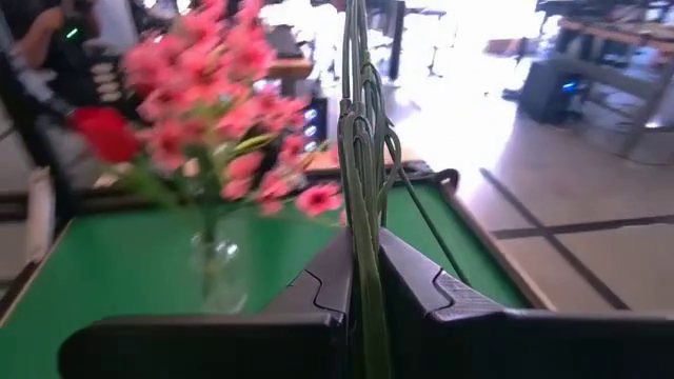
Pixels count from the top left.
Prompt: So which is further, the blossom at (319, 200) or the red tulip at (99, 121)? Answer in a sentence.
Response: Measured from the camera, the farther of the blossom at (319, 200) and the red tulip at (99, 121) is the blossom.

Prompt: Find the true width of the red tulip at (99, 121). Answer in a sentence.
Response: The physical width of the red tulip at (99, 121) comes out to 3.2 centimeters.

